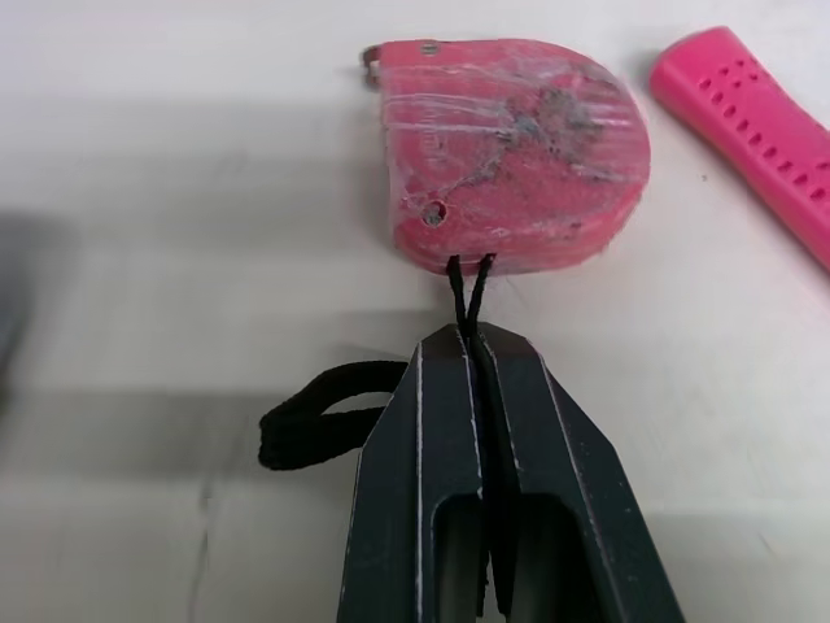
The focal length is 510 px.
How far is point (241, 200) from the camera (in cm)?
11.9
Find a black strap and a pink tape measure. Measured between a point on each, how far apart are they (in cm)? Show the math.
Black strap: pixel (301, 438), depth ~ 9.5 cm
Pink tape measure: pixel (516, 143), depth ~ 11.0 cm
Difference across the image ~ 7.4 cm
Depth difference = 11.0 - 9.5 = 1.5 cm
Distance = sqrt(difference across the image**2 + depth difference**2) = sqrt(7.4**2 + 1.5**2) = 7.6 cm
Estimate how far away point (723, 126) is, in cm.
12.2
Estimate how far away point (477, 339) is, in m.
0.090
